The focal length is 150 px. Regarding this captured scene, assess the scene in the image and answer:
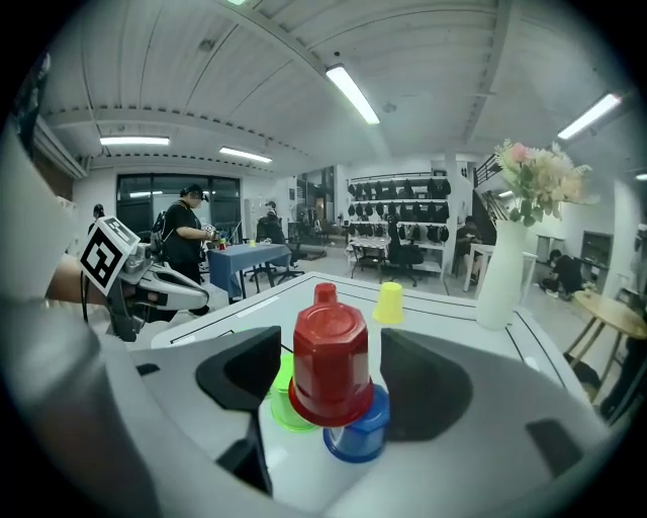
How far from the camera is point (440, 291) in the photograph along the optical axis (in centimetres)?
201.9

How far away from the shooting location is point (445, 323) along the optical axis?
0.28m

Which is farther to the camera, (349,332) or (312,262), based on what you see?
(312,262)

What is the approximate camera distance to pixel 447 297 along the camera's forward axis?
0.39m

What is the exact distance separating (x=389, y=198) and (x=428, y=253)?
1.49 m

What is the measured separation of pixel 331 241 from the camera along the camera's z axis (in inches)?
196.41

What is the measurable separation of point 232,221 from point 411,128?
5421mm

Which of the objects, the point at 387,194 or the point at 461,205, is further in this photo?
the point at 461,205

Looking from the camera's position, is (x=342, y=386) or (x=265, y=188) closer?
(x=342, y=386)

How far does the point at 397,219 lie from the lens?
2.72 metres

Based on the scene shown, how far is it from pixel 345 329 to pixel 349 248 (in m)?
2.54

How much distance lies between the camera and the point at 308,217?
5.21 metres

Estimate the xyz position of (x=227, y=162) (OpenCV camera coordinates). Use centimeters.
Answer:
(-295.8, -273.8, 357.7)

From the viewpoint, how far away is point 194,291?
7.09 inches

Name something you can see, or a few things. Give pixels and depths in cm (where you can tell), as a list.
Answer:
- red cup [329,365]: 7.8 cm
- upturned blue cup [359,432]

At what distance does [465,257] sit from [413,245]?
41.23 inches

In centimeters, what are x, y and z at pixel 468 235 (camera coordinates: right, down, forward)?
(278.3, -41.2, 240.7)

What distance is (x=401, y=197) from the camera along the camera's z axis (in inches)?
105.24
